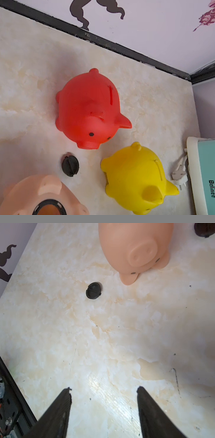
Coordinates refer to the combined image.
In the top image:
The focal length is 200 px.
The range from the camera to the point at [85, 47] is 45 centimetres.
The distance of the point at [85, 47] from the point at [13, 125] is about 24 centimetres.
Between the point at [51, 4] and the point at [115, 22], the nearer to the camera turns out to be the point at [51, 4].
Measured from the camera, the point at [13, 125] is 29 centimetres away.
